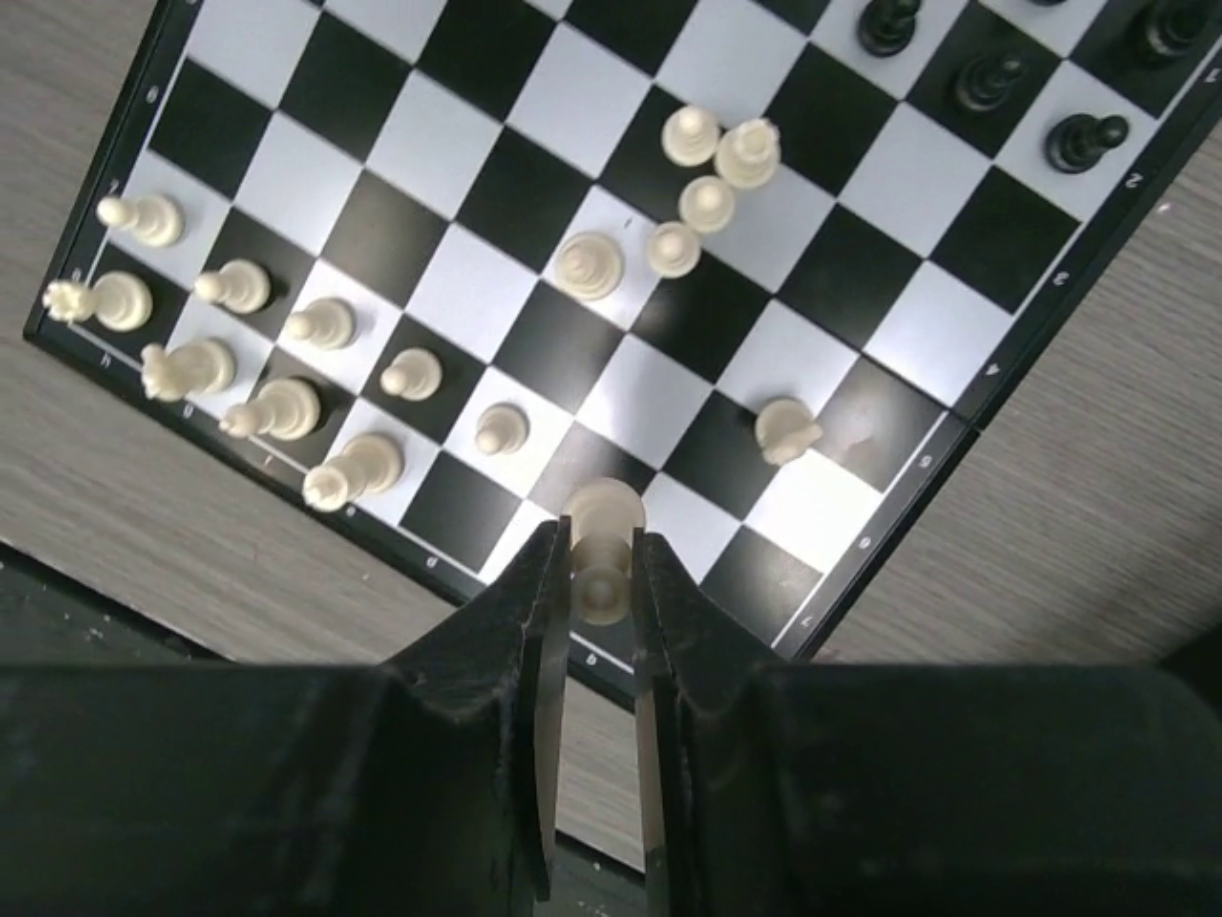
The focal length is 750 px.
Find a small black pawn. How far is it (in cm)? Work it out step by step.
Pixel: (1075, 144)
Opposite edges: (1045, 144), (1121, 144)
Span in pixels = 1121 - 1045 = 76 px
Actual span ≈ 2.1 cm
Distance = focal length * actual span / span in pixels = 750 * 2.1 / 76 = 20.7 cm
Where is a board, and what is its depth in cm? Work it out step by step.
Pixel: (401, 157)
Opposite edges: (27, 328), (1054, 328)
Span in pixels = 1054 - 27 = 1027 px
Actual span ≈ 32.5 cm
Distance = focal length * actual span / span in pixels = 750 * 32.5 / 1027 = 23.7 cm
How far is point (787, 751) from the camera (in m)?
0.034
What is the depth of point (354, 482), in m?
0.211
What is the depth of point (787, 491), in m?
0.235
